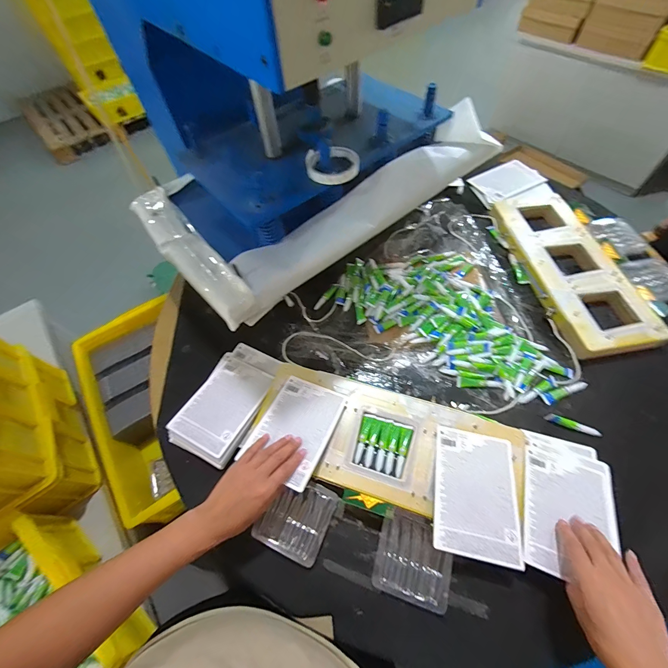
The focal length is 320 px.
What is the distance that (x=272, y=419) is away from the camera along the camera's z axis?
0.519 meters

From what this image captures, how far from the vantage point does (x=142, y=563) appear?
0.351 metres

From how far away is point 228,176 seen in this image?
23.14 inches

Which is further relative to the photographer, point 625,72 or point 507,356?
point 625,72

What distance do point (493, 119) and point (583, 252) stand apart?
2.059 m

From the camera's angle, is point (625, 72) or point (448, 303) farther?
point (625, 72)

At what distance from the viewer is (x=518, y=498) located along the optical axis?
0.460 metres

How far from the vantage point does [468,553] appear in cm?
41.6

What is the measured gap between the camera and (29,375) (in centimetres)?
70.9

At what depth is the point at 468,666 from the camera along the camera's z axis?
95.7cm

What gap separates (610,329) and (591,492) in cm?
30.8

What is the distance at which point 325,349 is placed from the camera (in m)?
0.643

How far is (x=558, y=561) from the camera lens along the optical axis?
412mm

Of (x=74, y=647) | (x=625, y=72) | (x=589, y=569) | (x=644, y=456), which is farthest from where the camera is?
(x=625, y=72)

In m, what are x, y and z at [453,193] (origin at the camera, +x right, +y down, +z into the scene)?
(0.326, -0.383, 0.863)

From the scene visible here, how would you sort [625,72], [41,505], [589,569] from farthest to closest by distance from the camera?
1. [625,72]
2. [41,505]
3. [589,569]

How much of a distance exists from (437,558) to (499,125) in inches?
105.67

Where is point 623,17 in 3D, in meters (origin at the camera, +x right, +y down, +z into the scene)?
(1.450, -1.584, 1.583)

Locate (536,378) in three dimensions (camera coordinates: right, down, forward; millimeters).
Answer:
(373, 82, 583)

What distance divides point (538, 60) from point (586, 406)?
2.313 meters

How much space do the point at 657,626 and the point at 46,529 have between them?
0.928 meters

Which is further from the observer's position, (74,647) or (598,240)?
(598,240)

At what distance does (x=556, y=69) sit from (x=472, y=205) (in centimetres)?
182.1
